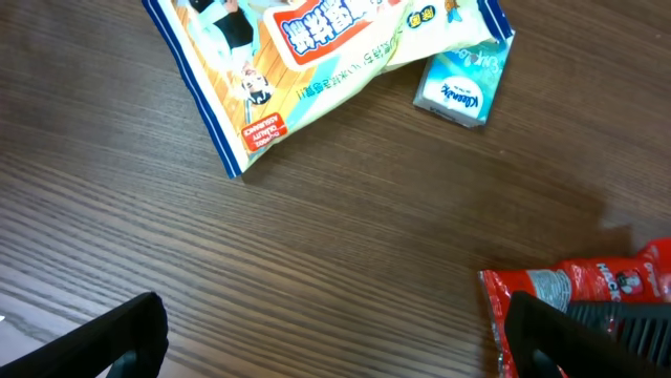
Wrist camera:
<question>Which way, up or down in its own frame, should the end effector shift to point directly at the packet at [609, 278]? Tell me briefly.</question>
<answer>Go down.</answer>
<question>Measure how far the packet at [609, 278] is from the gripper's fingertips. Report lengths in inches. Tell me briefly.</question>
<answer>The packet at [609, 278] is 10.8 inches away.</answer>
